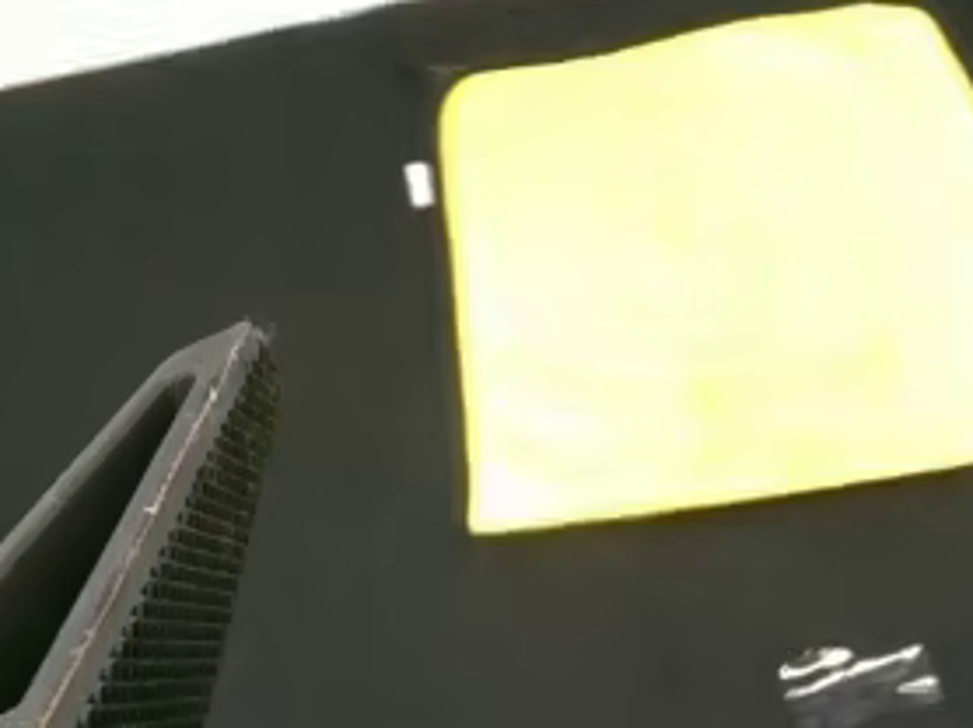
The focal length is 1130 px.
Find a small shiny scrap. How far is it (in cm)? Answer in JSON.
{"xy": [852, 680], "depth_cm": 44.9}
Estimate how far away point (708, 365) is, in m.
0.525
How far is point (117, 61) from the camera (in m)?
0.634
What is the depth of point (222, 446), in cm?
10.6
